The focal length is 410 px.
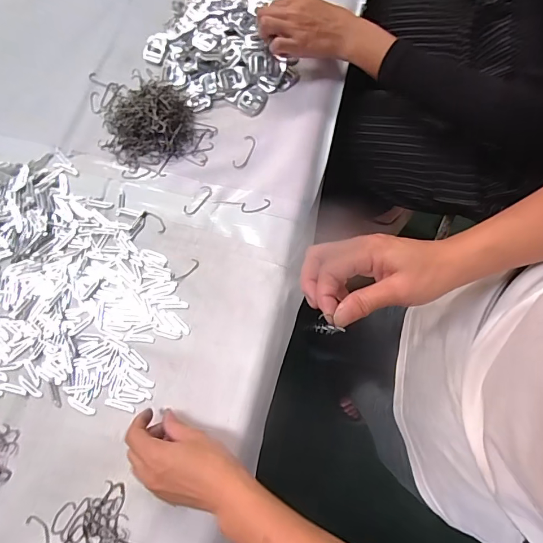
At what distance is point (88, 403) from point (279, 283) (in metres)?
0.252

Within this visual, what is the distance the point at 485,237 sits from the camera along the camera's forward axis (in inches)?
12.15

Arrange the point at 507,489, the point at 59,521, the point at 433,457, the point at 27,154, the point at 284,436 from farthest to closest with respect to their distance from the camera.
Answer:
1. the point at 284,436
2. the point at 27,154
3. the point at 59,521
4. the point at 433,457
5. the point at 507,489

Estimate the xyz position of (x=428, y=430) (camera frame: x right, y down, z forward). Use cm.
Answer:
(14.8, 15.0, 37.7)

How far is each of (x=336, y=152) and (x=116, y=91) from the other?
0.322 m

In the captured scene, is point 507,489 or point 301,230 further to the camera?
point 301,230

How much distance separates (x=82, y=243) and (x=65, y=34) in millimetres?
324

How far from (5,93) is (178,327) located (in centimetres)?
41.0

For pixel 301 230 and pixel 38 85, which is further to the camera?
pixel 38 85

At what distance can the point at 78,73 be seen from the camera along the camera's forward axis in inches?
22.40

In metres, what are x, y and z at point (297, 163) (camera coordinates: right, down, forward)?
(0.034, -0.138, 0.518)

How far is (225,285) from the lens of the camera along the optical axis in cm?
48.4

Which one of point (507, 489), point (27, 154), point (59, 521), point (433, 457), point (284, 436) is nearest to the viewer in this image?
point (507, 489)

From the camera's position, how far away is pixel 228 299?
482 mm

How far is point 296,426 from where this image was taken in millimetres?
1088

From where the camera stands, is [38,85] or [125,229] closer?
[125,229]

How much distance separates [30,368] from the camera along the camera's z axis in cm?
47.3

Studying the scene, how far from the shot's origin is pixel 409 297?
0.299 m

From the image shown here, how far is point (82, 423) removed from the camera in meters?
0.455

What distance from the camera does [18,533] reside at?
428mm

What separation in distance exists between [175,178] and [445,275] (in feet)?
1.159

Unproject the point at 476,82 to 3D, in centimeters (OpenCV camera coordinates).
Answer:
(24.1, -22.2, 47.0)

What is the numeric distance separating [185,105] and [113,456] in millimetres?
432
